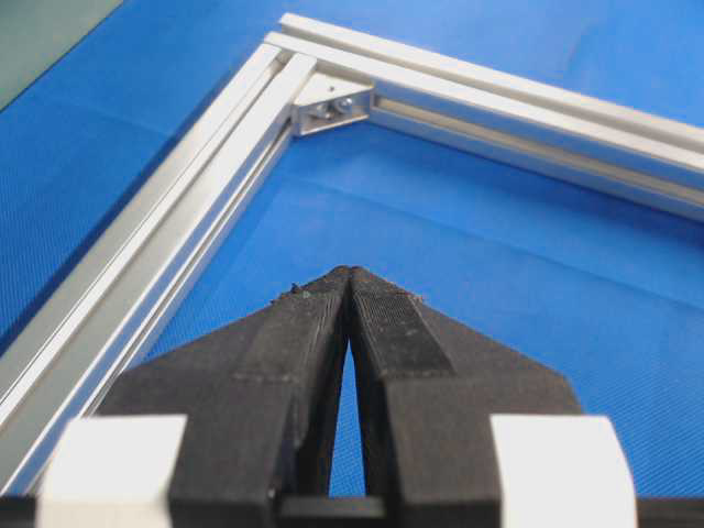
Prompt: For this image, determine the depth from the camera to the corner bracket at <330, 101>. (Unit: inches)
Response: 13.0 in.

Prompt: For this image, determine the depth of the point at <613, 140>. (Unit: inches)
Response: 11.8 in.

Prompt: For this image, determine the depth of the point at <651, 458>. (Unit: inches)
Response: 9.5 in.

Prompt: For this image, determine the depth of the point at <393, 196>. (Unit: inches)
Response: 12.4 in.

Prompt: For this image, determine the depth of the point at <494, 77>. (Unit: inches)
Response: 12.8 in.

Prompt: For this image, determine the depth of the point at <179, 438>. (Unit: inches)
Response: 2.7 in.

